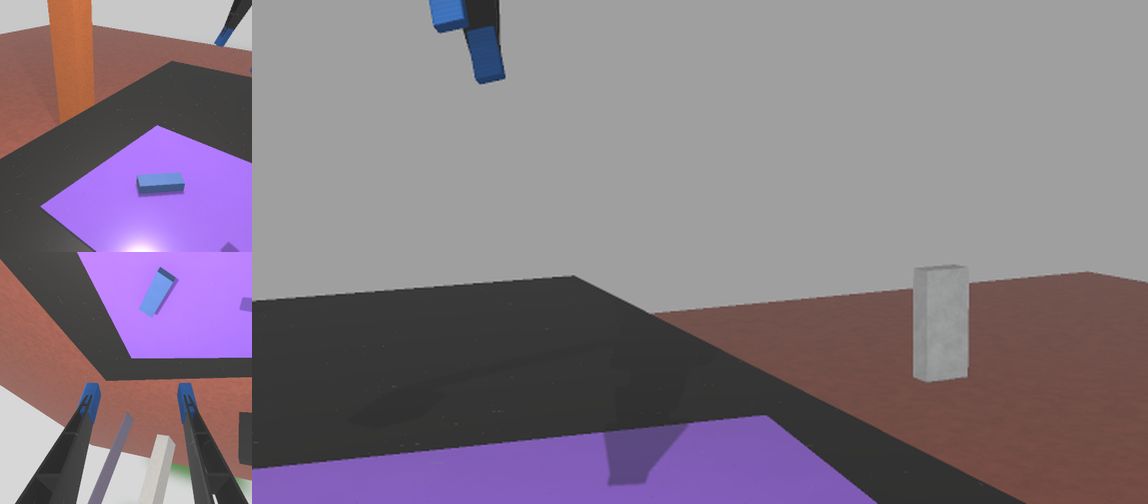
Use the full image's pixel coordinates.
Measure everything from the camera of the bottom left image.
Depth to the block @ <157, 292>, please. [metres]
I'd estimate 0.344 metres.
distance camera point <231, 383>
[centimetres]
152.8 centimetres from the camera.
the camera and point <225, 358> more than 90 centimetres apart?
No.
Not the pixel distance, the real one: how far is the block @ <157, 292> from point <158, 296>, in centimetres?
~0.9 centimetres
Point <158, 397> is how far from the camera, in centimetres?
Close to 218.6 centimetres.
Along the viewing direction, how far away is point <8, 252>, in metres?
Estimated at 0.446 metres.
